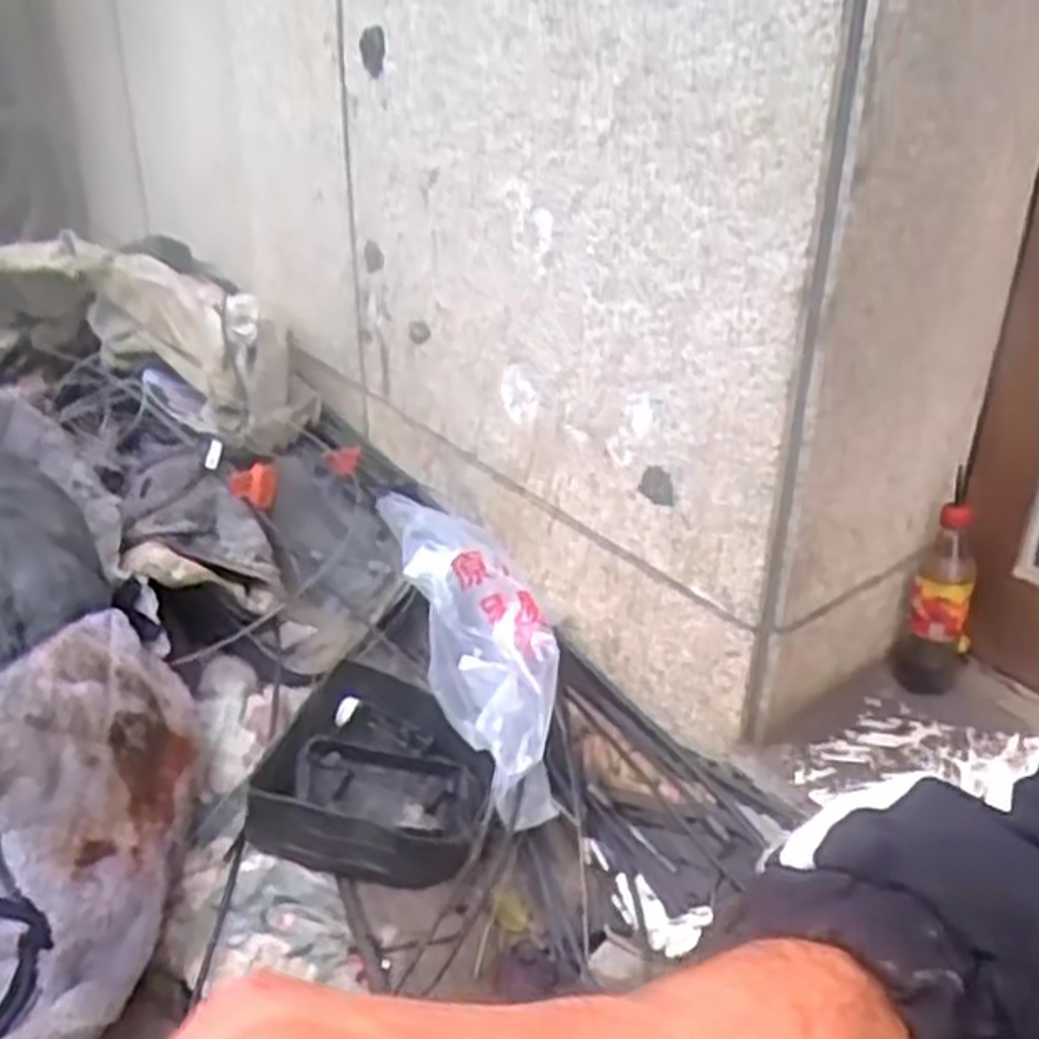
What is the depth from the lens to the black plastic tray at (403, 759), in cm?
106.1
